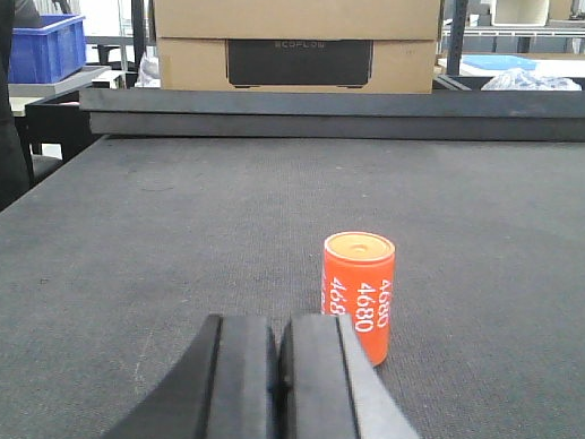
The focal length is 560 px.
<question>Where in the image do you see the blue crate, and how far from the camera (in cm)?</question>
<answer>45,46, 137 centimetres</answer>
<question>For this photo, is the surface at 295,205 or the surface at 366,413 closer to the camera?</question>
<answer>The surface at 366,413</answer>
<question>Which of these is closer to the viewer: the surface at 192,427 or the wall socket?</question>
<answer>Can't see any wall socket</answer>
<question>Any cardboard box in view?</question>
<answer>Yes</answer>
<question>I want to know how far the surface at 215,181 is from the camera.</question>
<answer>71 centimetres</answer>
